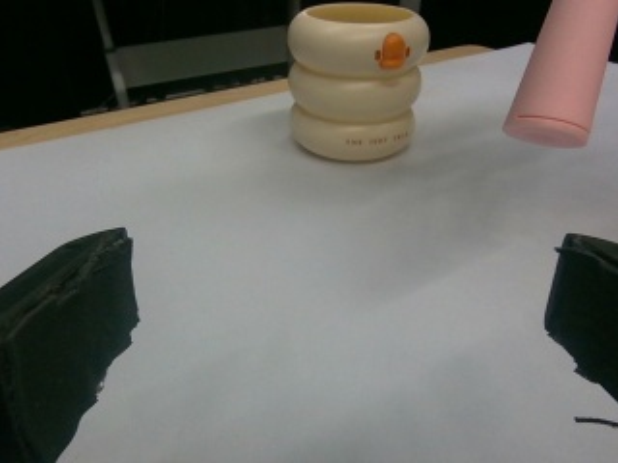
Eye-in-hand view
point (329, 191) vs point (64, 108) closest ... Point (329, 191).
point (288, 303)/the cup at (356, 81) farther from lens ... The cup at (356, 81).
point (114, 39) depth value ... 148.5 cm.
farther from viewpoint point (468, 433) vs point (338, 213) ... Point (338, 213).
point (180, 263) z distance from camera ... 23.1 cm.
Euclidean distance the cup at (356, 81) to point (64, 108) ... 162.1 cm.
